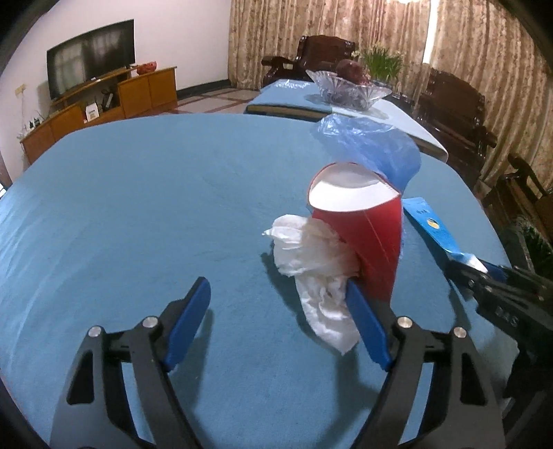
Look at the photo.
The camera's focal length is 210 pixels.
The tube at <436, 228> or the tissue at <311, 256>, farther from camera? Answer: The tube
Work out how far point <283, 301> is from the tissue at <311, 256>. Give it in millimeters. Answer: About 39 millimeters
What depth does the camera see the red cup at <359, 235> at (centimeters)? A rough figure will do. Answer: About 10 centimeters
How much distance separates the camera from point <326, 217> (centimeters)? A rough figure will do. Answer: About 11 centimeters
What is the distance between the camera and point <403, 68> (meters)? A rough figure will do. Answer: About 1.60 meters
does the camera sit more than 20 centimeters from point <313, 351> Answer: No
